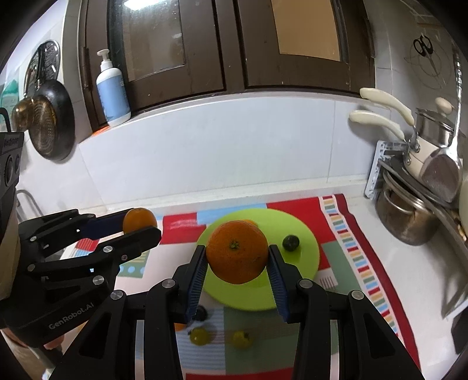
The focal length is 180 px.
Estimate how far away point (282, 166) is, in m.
0.370
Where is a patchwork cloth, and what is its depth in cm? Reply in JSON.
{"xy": [363, 263], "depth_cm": 25.7}
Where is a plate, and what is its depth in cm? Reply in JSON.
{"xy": [304, 234], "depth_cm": 31.4}
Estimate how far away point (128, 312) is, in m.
0.059
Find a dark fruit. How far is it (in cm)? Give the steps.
Pixel: (291, 243)
Edges: (284, 249), (297, 236)
Size in the image = √((297 - 284)² + (249 - 236)²) = 18 px
Physical size ≈ 3.1 cm
Depth = focal length · physical size / size in the image = 180 · 3.1 / 18 = 31.0 cm
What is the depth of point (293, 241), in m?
0.293
